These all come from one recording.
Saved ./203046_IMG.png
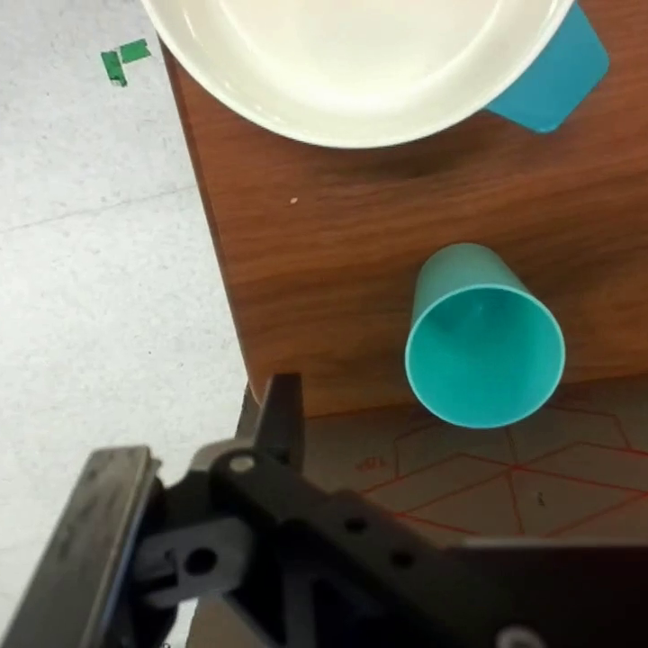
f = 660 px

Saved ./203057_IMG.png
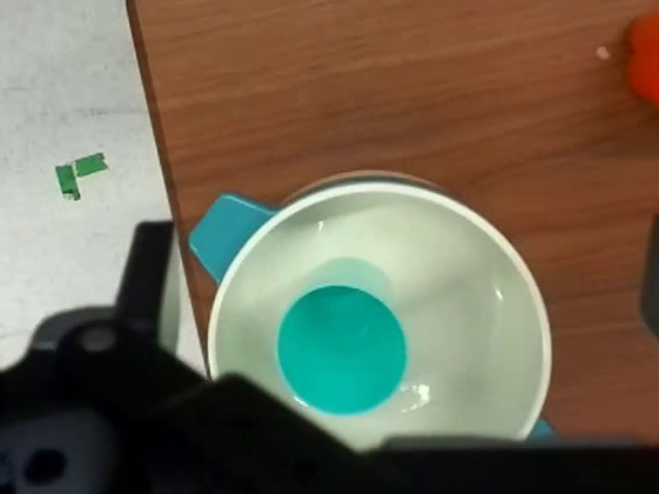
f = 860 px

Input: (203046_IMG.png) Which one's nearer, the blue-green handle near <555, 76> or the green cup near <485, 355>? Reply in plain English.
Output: The blue-green handle is closer.
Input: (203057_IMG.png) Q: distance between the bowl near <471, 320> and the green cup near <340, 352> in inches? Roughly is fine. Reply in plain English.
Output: Close to 2 inches.
